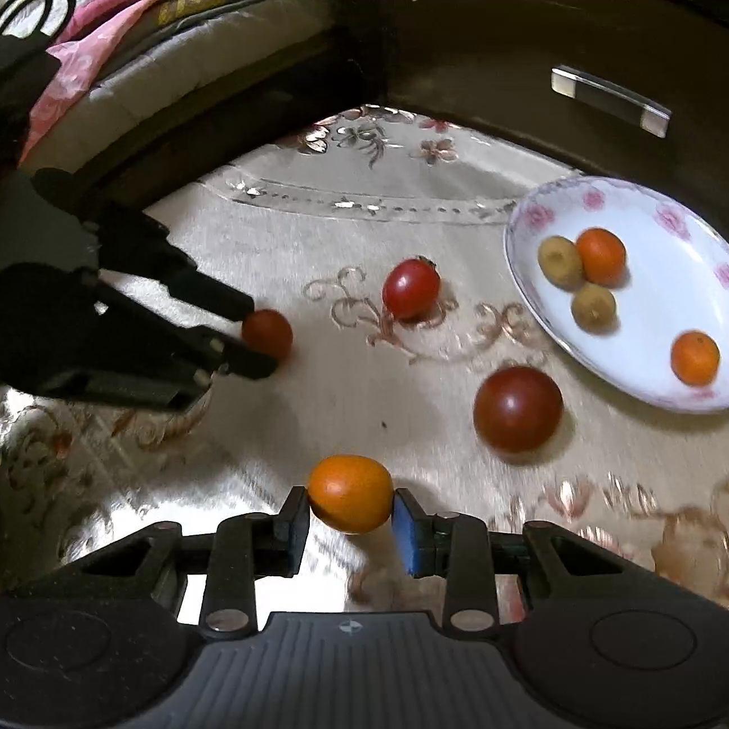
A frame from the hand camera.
sensor-to-orange at 349,488 distance: 132 mm
camera depth of the small red tomato at 412,285: 222 mm
the small red tomato at 412,285 width across: 34 mm
farther object (the larger dark red-brown round fruit at 518,407 | the white floral plate at 687,280): The white floral plate
